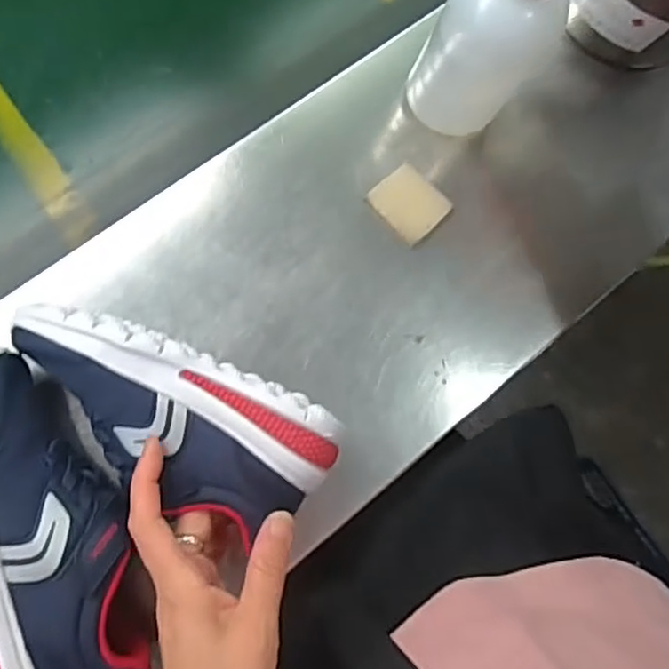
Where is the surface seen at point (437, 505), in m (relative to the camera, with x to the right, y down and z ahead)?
(0.068, 0.111, 0.482)

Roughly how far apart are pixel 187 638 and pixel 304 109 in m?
0.365

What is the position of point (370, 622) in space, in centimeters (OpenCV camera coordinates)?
(1.8, 17.3, 44.6)

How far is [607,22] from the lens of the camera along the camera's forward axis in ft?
1.642

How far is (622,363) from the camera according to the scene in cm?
131.5

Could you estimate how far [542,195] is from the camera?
1.724 feet

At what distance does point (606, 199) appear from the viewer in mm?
539

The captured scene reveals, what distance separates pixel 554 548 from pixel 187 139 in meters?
0.406

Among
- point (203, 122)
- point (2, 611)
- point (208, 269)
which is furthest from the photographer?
point (203, 122)

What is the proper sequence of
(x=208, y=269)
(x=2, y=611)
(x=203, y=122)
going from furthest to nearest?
(x=203, y=122)
(x=208, y=269)
(x=2, y=611)

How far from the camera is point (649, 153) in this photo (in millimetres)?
554

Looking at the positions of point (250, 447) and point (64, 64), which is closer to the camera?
point (250, 447)

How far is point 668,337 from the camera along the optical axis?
4.303 feet

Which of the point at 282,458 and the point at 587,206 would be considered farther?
the point at 587,206

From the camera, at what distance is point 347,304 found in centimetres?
48.0

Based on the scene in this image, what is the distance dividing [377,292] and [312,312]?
5.1cm

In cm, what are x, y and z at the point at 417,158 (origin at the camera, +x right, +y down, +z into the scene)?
(6.4, -14.3, 49.8)

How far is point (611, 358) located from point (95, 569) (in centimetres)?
115.3

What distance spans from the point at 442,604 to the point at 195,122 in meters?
0.397

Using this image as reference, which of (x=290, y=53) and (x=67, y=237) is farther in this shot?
(x=290, y=53)

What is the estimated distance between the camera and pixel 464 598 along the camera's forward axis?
1.438 feet

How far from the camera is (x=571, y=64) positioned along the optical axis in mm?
543

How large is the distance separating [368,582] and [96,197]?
0.344m
